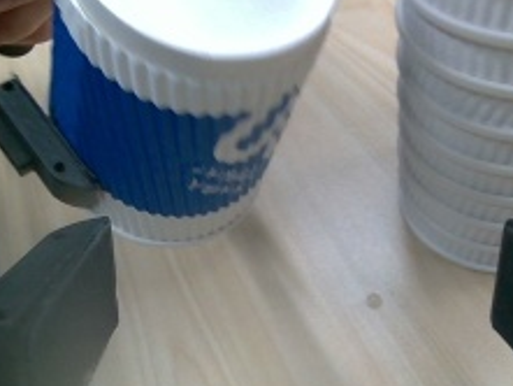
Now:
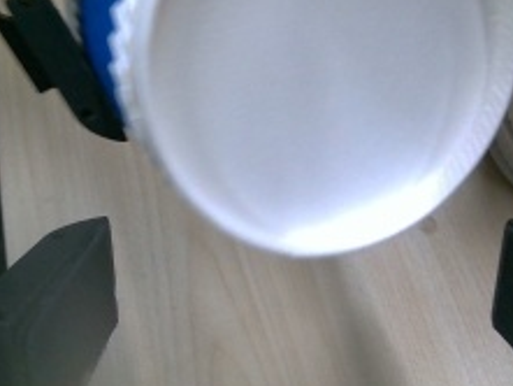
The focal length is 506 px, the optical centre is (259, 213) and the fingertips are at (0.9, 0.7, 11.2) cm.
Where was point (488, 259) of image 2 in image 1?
[431, 320]
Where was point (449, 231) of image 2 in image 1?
[392, 302]
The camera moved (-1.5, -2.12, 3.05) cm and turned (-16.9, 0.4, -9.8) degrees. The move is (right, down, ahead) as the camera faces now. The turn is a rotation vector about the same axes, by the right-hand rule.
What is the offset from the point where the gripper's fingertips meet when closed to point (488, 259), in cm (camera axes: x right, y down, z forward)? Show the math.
Same point in image 1: (431, 320)
Lens distortion: small
With the camera's turn undone = (431, 320) rotated by (16.9, -0.4, 9.8) degrees = (415, 196)
Shift in x = 415 - 488 = -73 px
Pixels from centre = 415 - 259 = 156 px
Depth = (focal length · move right - pixels from centre · move ahead) / shift = (506 · (-1.5) - 156 · 3.05) / (-73) = (-759 - 475.8) / (-73) = -1234.8 / (-73) = 16.9 cm
Right of the camera = (x - centre x) · depth / focal length = (488 - 259) · 16.9 / 506 = 7.6 cm
Down from the camera = (y - centre y) · depth / focal length = (259 - 213) · 16.9 / 506 = 1.5 cm
From the fingertips = (right, down, depth) - fingertips = (7.6, 1.5, 16.9) - (0.9, 0.7, 11.2) = (6.7, 0.8, 5.7) cm
If I closed now, would that point be between the fingertips? no
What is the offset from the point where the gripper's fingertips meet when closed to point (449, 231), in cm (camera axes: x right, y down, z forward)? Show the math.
Same point in image 1: (392, 302)
Lens distortion: small
With the camera's turn undone = (392, 302) rotated by (16.9, -0.4, 9.8) degrees = (382, 173)
Shift in x = 382 - 449 = -67 px
Pixels from centre = 382 - 259 = 123 px
Depth = (focal length · move right - pixels from centre · move ahead) / shift = (506 · (-1.5) - 123 · 3.05) / (-67) = (-759 - 375.15) / (-67) = -1134.15 / (-67) = 16.9 cm
Right of the camera = (x - centre x) · depth / focal length = (449 - 259) · 16.9 / 506 = 6.3 cm
Down from the camera = (y - centre y) · depth / focal length = (231 - 213) · 16.9 / 506 = 0.6 cm
From the fingertips = (right, down, depth) - fingertips = (6.3, 0.6, 16.9) - (0.9, 0.7, 11.2) = (5.4, -0.1, 5.7) cm
If I closed now, would that point be between the fingertips? no
